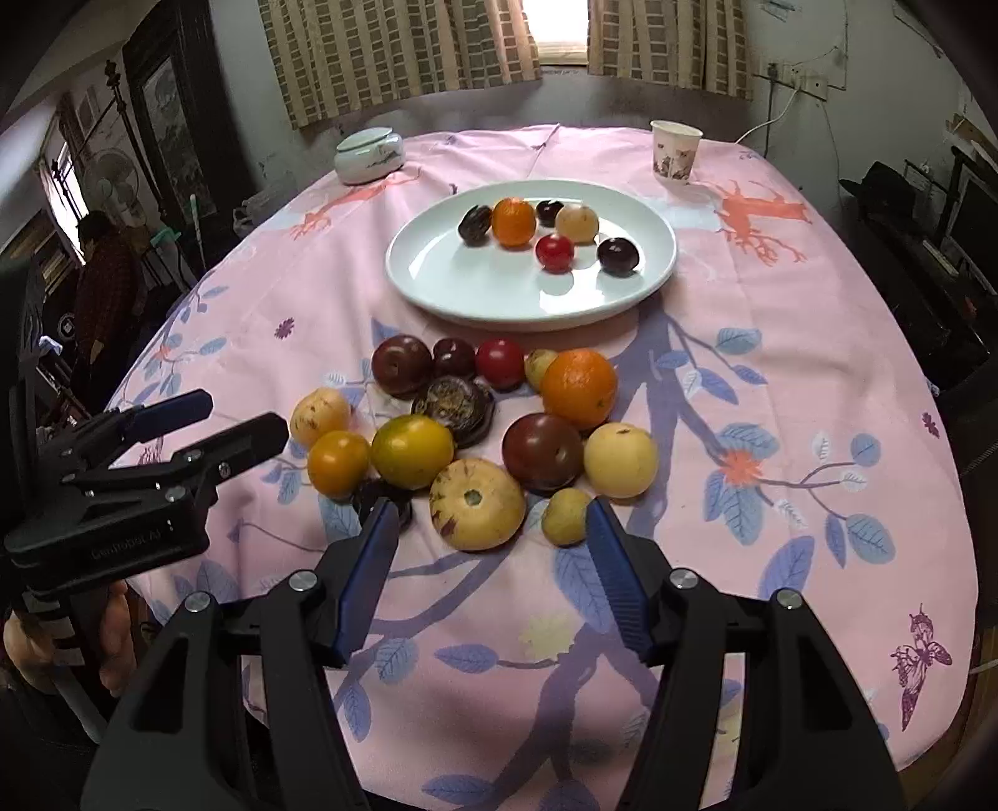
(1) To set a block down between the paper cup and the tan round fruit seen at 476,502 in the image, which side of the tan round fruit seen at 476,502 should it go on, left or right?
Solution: right
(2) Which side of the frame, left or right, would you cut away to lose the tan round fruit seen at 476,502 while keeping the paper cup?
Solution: left
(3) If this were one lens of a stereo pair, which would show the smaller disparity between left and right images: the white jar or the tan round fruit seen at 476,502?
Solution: the white jar
